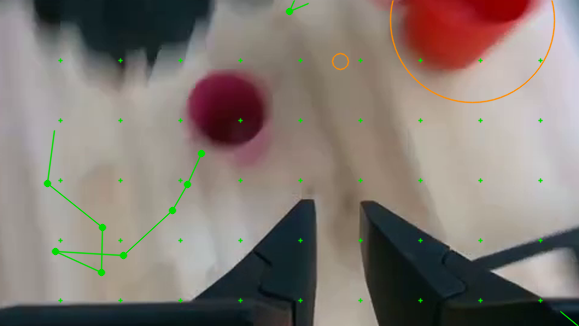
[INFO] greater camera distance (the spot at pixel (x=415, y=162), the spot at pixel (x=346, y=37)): the spot at pixel (x=346, y=37)
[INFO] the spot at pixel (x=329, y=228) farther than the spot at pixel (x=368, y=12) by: 10.8 cm
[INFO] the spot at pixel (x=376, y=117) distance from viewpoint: 49.0 cm
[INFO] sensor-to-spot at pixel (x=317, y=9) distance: 51.9 cm
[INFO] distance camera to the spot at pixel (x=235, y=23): 51.4 cm
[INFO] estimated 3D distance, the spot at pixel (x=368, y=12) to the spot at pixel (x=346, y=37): 15.7 cm
